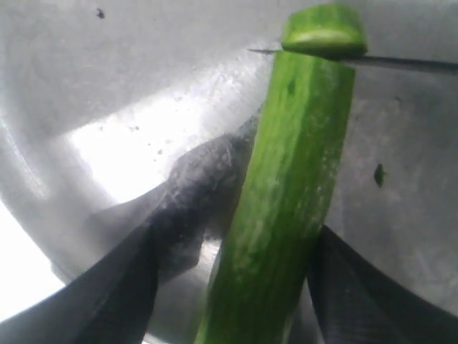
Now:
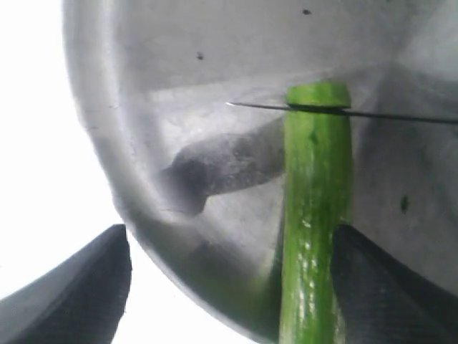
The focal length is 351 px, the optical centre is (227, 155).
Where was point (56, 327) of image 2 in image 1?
on the gripper
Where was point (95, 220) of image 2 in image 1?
[41, 280]
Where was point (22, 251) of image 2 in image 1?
out of view
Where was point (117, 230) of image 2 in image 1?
on the gripper
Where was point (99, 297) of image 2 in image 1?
on the gripper
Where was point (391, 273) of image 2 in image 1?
on the gripper
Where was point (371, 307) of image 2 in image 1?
on the gripper
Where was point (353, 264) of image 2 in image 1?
on the gripper
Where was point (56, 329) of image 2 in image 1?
on the gripper
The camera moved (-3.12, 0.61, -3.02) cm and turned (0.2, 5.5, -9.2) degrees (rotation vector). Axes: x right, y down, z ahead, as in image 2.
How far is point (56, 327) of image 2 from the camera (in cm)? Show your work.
In image 1: it moves with the camera, so can't triangulate
Depth ~ 7.1 cm
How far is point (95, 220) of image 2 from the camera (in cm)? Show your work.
In image 1: (41, 280)
Lens distortion: small
Corrected for the turn = (41, 280) rotated by (-0.2, -5.5, 9.2) degrees = (-24, 253)
Parallax in x = -24 - 95 = -119 px
Pixels from centre = -24 - 227 = -251 px
Depth = (focal length * move right - pixels from centre * move ahead) / parallax = (351 * (-3.12) - (-251) * (-3.02)) / (-119) = (-1095.12 - 758.02) / (-119) = -1853.14 / (-119) = 15.6 cm
